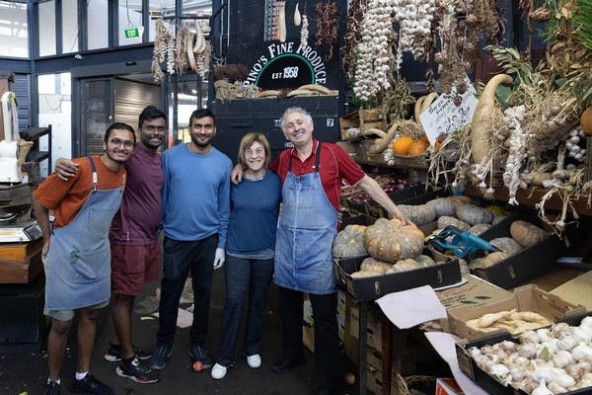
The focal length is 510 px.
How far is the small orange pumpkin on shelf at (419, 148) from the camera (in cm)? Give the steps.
Edge pixels: (408, 148), (427, 148)
Physical span ≈ 16.3 cm
Span in pixels = 427 − 408 = 19 px
Distance = focal length × physical span / span in pixels = 510 × 16.3 / 19 = 437.5 cm
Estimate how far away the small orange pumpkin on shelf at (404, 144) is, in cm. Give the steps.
Edge pixels: (392, 144), (413, 144)
Physical span ≈ 18.3 cm
Span in pixels = 413 − 392 = 21 px
Distance = focal length × physical span / span in pixels = 510 × 18.3 / 21 = 444.4 cm
